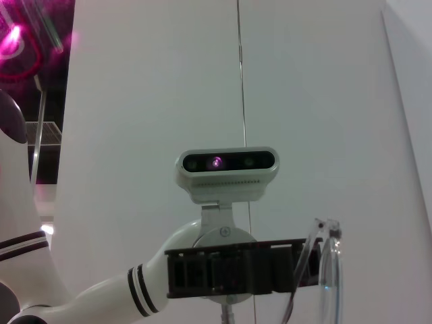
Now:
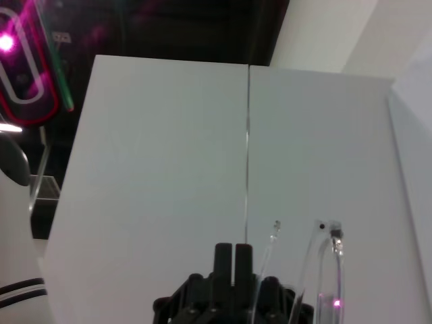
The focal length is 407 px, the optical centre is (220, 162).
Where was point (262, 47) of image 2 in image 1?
out of view
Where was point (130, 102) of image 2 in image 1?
[118, 42]
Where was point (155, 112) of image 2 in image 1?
[145, 49]
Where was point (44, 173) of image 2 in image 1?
[44, 119]
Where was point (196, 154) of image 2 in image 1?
[190, 90]
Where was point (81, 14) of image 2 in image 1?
out of view
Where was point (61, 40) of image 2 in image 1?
out of view
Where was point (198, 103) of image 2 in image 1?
[187, 36]
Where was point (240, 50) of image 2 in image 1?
out of view
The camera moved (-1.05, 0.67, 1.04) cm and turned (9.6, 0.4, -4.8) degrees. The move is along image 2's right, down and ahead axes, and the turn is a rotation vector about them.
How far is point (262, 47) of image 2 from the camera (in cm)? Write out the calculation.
Match in image 1: out of view, so can't triangulate
Estimated depth ~ 311.3 cm
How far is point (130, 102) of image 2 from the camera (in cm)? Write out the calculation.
Match in image 1: (118, 42)
Lens distortion: small
With the camera's turn undone = (118, 42) rotated by (-9.6, -0.4, 4.8) degrees = (126, 105)
Parallax in x = 126 - 130 = -4 px, too small to triangulate
Estimated depth ~ 95.6 cm
